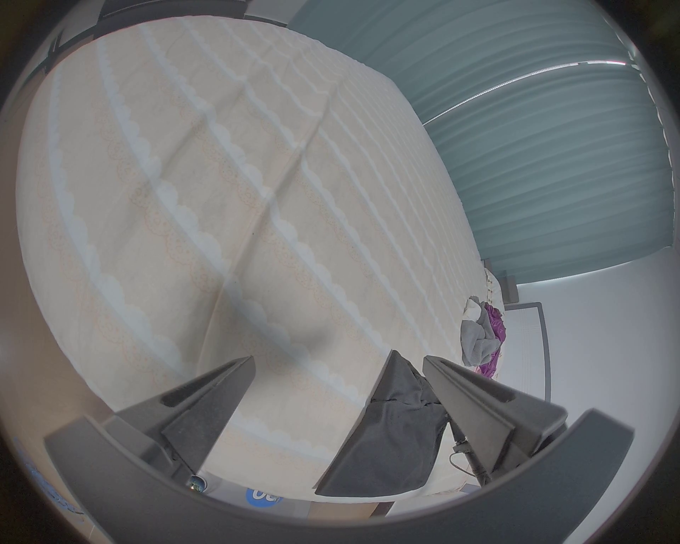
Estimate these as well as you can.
> how far past pixel (x=275, y=264) is pixel (x=487, y=306), depth-wise
Around 0.446 m, I think.
> Camera-to-pixel (x=436, y=140) range?
Its depth is about 1.092 m.
> Note to self: check how much farther pixel (x=324, y=282) is from the camera than pixel (x=447, y=397).
Around 0.131 m deeper.
> Depth to pixel (x=391, y=117), please.
Maybe 0.476 m.
> Checking: how far is pixel (x=487, y=306) from pixel (x=412, y=188)?
0.568 m
